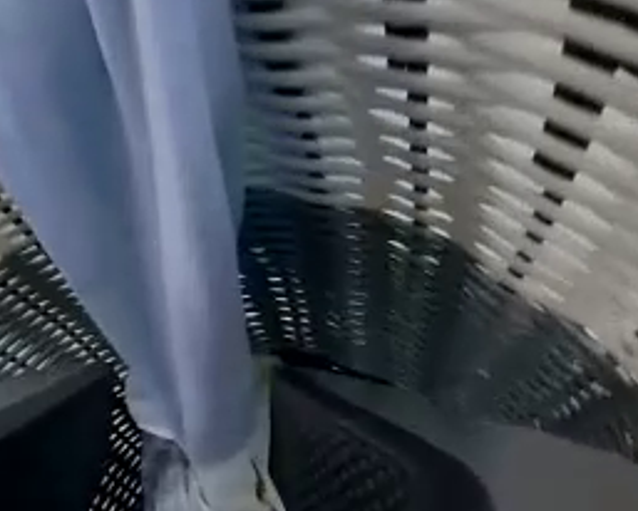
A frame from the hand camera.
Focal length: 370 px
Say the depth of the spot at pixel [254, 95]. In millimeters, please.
115 mm
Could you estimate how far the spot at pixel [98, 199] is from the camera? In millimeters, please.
98 mm
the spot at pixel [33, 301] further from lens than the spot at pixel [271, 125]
yep
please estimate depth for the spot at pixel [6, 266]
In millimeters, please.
159 mm
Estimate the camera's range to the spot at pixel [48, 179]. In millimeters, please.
91 mm
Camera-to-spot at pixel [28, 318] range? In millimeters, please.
188 mm
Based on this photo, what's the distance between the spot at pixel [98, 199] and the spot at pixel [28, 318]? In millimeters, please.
154 mm
